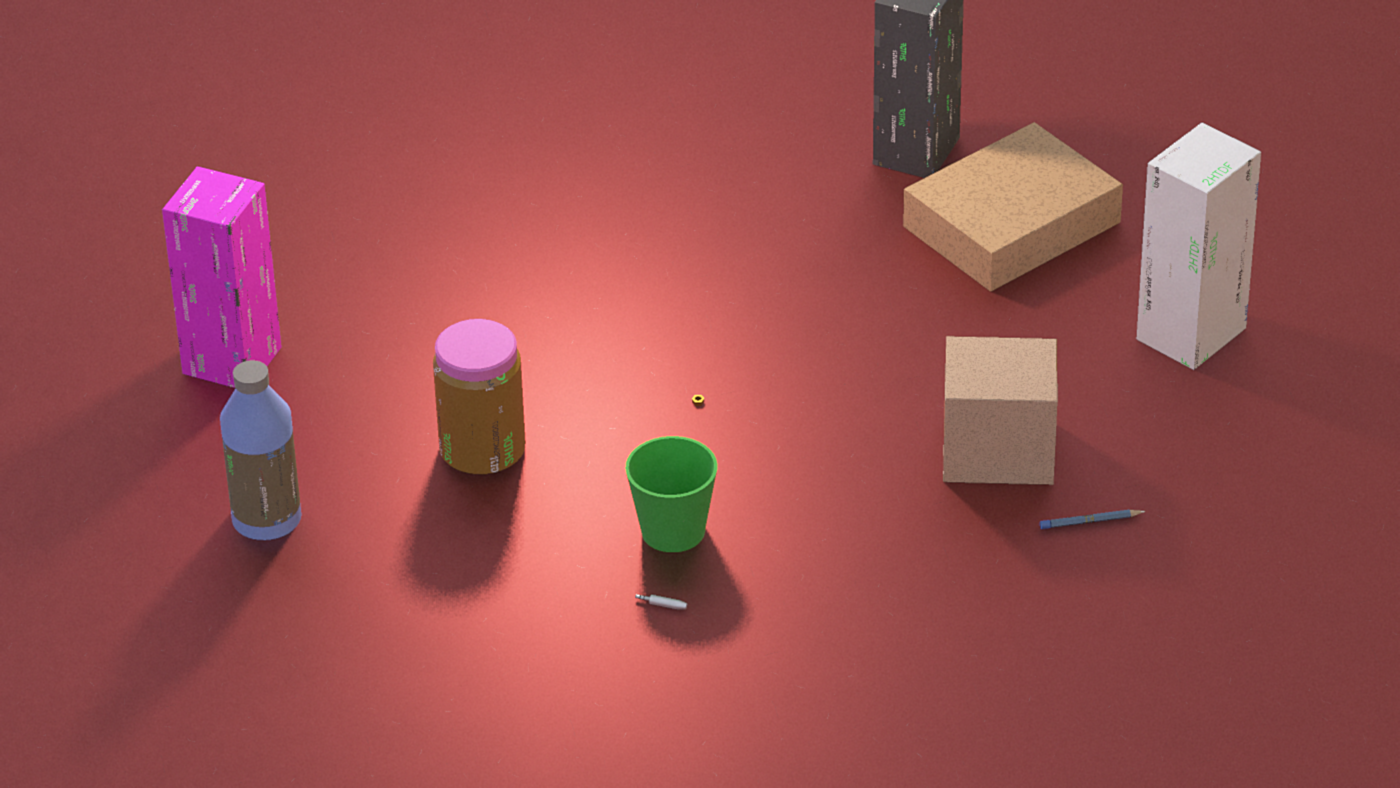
Please report the distance between the lens and the cup near column 672, row 490.
a. 12.5 ft
b. 18.9 ft
Answer: a.
What is the distance between the box near column 1197, row 245 and the bottle near column 259, row 456, measured point to point?
a. 2.8 ft
b. 1.9 ft
Answer: a.
What's the camera's distance to the box near column 1197, row 245?
a. 26.4 ft
b. 6.1 ft
c. 12.7 ft
d. 2.9 ft
Answer: c.
how far apart point column 987, row 584 and the plug near column 663, row 601
a. 0.4 ft
b. 0.9 ft
c. 2.0 ft
d. 4.1 ft
Answer: b.
Depth of the plug near column 663, row 601 from the viewer?
a. 5.4 ft
b. 12.2 ft
c. 8.2 ft
d. 3.6 ft
Answer: b.
How far away from the viewer does the bottle near column 259, row 456 sit?
a. 24.7 ft
b. 12.3 ft
Answer: b.
For this image, determine the depth of point column 999, row 218.
a. 24.1 ft
b. 7.4 ft
c. 13.3 ft
Answer: c.
